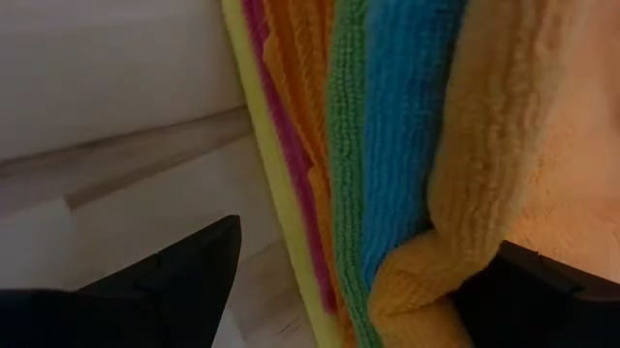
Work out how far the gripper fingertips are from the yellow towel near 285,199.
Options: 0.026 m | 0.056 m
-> 0.026 m
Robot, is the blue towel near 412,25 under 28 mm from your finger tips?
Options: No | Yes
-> No
